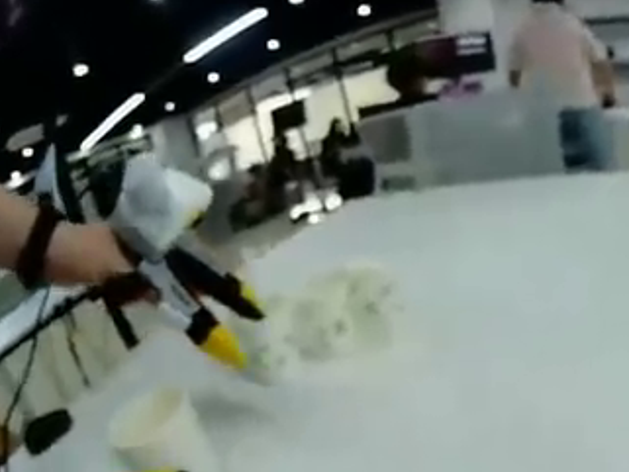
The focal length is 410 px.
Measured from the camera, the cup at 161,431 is 9.6 inches away.
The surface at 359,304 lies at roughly 17.6 inches from the camera.
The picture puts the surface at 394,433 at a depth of 12.1 inches.
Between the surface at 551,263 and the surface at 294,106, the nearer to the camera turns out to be the surface at 551,263.
